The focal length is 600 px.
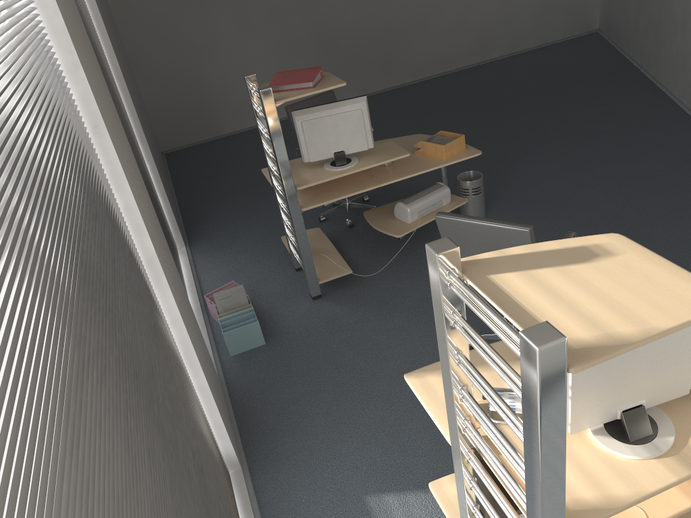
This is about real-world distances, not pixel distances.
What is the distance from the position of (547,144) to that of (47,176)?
5556 mm

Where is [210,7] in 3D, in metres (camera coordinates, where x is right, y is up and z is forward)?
(-1.69, 3.15, 7.49)

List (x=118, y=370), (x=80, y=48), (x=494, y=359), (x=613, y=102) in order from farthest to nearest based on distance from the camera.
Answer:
(x=613, y=102)
(x=80, y=48)
(x=494, y=359)
(x=118, y=370)

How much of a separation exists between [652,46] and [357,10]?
3.71 metres

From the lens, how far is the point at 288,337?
4064 millimetres

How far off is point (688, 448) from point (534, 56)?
813 centimetres

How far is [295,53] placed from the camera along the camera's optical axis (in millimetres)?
8080

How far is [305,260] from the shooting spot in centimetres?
422

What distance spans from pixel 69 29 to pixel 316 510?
2.30 meters

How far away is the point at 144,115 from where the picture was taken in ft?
21.1

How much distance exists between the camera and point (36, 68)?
1584 millimetres

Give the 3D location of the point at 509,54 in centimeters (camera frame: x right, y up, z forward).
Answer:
(251, 311, 913)

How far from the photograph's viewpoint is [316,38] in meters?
8.08

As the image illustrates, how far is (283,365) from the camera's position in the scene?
382 cm

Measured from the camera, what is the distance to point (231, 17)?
762cm

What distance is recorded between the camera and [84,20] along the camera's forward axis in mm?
3720

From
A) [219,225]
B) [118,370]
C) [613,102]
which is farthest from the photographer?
[613,102]

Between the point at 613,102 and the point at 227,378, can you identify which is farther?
the point at 613,102

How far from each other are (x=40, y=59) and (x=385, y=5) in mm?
7261

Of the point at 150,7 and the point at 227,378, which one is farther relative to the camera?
the point at 150,7

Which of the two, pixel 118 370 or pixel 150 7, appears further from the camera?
pixel 150 7

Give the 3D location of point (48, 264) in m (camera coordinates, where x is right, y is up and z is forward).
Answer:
(-0.52, -0.01, 1.06)

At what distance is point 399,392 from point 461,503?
1.19 m
